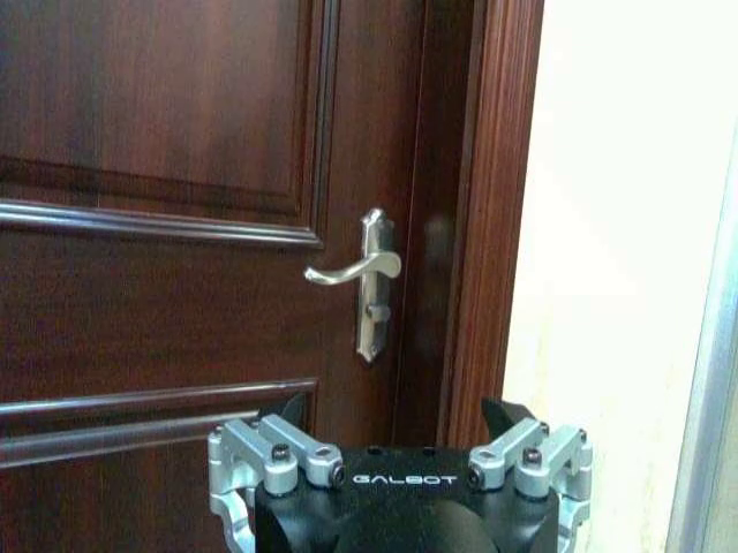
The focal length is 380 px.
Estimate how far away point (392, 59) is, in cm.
46.6
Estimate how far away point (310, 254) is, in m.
0.46
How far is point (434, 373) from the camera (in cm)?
45.9
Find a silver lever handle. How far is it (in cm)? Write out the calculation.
Position in the image: (383, 262)
Edge pixels: (304, 274), (400, 263)
Size in the image = sqrt((400 - 304)^2 + (274 - 263)^2) = 97 px
Real size ≈ 11.7 cm
Distance from the camera = focal length * real size / size in the image = 380 * 11.7 / 97 = 45.8 cm
